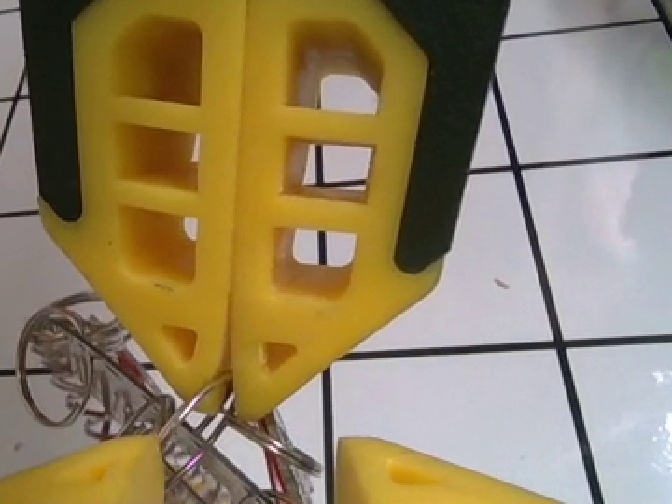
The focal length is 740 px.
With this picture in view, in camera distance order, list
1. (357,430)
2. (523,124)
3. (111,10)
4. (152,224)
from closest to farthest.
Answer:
1. (111,10)
2. (152,224)
3. (357,430)
4. (523,124)

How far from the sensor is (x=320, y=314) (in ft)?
0.309

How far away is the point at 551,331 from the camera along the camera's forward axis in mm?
338

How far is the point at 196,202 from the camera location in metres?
0.088

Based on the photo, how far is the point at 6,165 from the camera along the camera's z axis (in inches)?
16.86

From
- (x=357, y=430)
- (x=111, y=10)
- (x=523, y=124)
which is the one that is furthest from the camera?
(x=523, y=124)

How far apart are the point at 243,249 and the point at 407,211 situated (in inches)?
0.80

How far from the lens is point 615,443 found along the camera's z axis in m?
0.309

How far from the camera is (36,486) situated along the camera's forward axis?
0.075 m

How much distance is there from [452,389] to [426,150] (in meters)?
0.256

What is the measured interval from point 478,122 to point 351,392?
259 mm

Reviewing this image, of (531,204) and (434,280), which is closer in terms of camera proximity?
(434,280)

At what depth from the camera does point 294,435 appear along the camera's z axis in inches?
12.55

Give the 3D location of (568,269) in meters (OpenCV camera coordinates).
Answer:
(0.104, 0.007, 0.354)

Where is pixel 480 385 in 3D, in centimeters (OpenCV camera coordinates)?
(6.0, 5.6, 32.6)

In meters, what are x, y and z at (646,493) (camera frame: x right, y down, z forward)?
(0.114, 0.089, 0.297)

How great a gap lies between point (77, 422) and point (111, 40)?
286 millimetres

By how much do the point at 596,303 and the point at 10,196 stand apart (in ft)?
1.038

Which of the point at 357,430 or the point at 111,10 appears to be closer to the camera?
the point at 111,10

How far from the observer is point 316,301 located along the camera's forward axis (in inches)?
3.70

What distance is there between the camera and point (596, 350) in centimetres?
33.1

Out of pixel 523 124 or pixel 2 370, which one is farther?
pixel 523 124
